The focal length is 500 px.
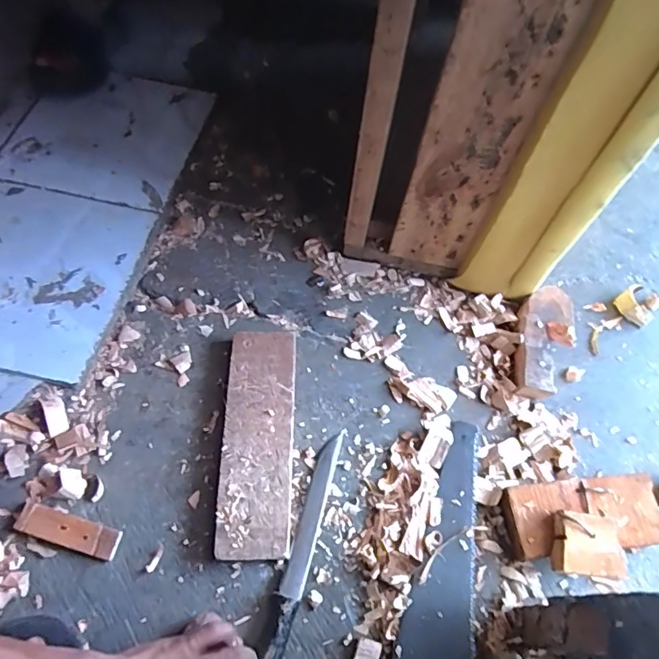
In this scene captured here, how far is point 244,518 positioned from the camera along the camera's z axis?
54.8cm

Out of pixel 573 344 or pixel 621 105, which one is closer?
pixel 621 105

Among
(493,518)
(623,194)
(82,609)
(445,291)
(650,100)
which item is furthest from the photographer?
(623,194)

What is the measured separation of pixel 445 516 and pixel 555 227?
36.6 centimetres

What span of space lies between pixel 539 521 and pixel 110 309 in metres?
0.600

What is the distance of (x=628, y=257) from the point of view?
0.797 m

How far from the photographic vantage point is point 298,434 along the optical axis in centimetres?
62.1

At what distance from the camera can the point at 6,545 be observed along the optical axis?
53.8 cm

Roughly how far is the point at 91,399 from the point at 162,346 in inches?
4.28

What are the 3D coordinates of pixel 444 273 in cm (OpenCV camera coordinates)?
(17.0, -8.3, 73.1)

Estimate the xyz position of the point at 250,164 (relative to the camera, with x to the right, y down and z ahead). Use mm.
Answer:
(-131, -274, 821)

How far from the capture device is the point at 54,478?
1.884 feet

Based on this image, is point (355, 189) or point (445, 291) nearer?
point (355, 189)

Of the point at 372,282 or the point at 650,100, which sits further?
the point at 372,282

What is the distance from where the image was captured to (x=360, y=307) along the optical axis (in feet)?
2.343

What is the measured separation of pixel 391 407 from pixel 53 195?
1.972ft

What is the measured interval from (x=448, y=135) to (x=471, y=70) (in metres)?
0.075

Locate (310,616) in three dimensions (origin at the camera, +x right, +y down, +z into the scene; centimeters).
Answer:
(-2.0, 30.6, 52.8)

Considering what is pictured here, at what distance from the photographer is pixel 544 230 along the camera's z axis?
1.970ft

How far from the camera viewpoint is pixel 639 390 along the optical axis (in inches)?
26.91

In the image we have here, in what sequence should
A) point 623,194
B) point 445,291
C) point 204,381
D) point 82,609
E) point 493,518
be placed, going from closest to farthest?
point 82,609 < point 493,518 < point 204,381 < point 445,291 < point 623,194

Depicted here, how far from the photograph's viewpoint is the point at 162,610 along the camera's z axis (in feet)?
1.716

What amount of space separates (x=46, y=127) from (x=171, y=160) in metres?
0.196
